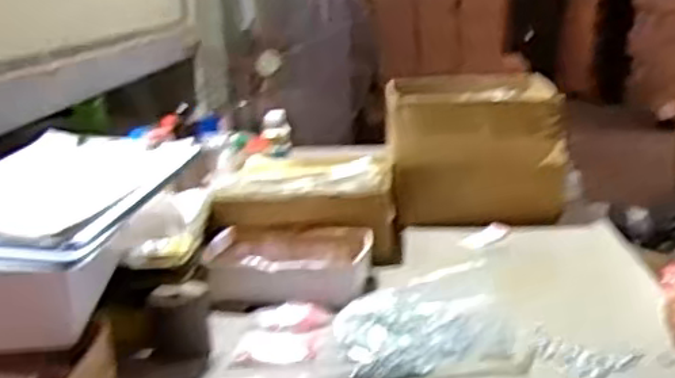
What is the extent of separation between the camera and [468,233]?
1.54 metres

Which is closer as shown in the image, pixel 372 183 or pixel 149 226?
pixel 149 226

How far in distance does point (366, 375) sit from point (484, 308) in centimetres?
19.6

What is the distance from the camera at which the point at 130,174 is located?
3.318 feet

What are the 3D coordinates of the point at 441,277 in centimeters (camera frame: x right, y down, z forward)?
(14.1, 12.0, 107.0)

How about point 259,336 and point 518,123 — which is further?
point 518,123

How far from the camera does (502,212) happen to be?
1573mm

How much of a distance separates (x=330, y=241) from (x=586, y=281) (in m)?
0.44

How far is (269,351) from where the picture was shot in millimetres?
1050

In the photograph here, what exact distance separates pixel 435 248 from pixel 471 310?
432 mm

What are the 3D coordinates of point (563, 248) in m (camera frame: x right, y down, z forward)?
(0.397, 0.105, 1.378)

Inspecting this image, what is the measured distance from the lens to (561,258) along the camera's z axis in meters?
1.36

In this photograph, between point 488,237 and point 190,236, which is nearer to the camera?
point 190,236

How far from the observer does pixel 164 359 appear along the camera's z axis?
1.08 metres

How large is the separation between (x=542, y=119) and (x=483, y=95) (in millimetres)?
233

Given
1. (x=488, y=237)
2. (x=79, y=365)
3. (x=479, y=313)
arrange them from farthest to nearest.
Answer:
(x=488, y=237) > (x=479, y=313) > (x=79, y=365)

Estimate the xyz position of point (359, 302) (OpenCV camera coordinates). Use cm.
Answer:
(3.2, 16.1, 110.8)

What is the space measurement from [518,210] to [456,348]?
1.993 ft

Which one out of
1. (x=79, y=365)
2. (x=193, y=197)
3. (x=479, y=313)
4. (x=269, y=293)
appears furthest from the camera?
(x=193, y=197)

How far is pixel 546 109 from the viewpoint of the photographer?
1532 mm

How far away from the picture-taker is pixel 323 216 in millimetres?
1383

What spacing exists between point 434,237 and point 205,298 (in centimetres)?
55.6

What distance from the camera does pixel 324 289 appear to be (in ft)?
3.96
